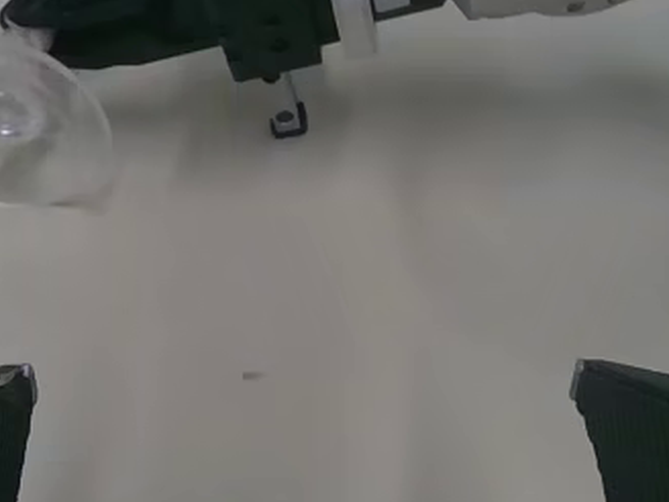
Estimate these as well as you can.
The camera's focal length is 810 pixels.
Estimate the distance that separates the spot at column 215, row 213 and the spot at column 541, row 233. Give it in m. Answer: 0.10
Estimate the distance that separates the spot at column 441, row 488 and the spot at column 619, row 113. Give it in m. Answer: 0.18
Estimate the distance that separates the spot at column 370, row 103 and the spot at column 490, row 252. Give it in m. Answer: 0.09
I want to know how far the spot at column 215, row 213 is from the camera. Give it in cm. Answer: 26
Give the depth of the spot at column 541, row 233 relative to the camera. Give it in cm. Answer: 26
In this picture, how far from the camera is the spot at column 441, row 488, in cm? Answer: 19
